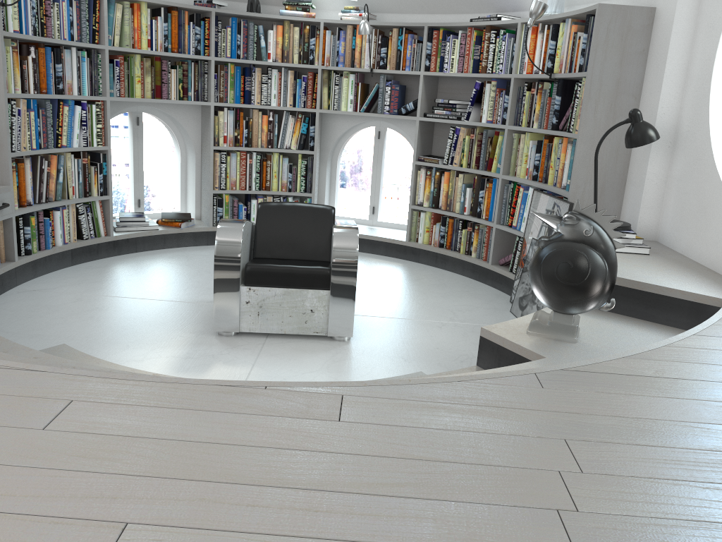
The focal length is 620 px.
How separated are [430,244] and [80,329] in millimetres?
3051

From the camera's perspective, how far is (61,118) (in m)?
4.53

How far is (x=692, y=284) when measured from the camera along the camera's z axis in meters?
2.85

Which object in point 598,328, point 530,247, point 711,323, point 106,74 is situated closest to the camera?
point 711,323

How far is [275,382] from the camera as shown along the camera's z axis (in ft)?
5.24

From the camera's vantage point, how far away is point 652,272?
3018 mm

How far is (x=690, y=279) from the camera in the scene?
9.63 feet

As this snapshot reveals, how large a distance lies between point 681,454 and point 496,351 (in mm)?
1171

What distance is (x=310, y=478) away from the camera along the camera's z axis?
1.21 meters

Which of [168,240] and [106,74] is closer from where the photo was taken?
[106,74]

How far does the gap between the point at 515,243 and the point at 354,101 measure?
76.1 inches

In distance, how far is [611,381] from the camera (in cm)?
175

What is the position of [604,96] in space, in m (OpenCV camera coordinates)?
(1.50, -0.96, 3.86)

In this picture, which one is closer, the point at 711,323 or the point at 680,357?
the point at 680,357

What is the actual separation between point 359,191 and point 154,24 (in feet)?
79.9

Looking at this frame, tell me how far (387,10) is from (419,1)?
1.13 ft

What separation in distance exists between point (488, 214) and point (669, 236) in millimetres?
1649

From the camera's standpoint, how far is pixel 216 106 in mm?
5764

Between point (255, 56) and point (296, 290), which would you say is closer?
point (296, 290)

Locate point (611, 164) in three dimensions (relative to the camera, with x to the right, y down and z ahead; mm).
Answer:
(1586, -553, 3955)

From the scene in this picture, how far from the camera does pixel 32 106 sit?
4287 millimetres

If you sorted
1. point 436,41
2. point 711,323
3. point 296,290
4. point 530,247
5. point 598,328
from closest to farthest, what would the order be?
point 711,323
point 598,328
point 296,290
point 530,247
point 436,41

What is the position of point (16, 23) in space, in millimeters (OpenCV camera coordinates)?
(-2232, -1480, 4050)
